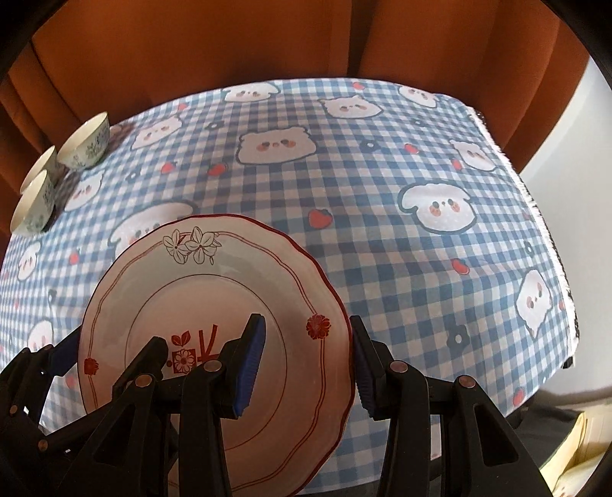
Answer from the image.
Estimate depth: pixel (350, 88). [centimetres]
35.0
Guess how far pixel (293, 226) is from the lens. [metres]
0.222
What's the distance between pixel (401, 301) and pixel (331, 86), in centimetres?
39.5
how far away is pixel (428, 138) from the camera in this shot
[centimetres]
30.6
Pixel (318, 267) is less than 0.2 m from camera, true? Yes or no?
yes
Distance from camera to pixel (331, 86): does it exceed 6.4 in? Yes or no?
yes
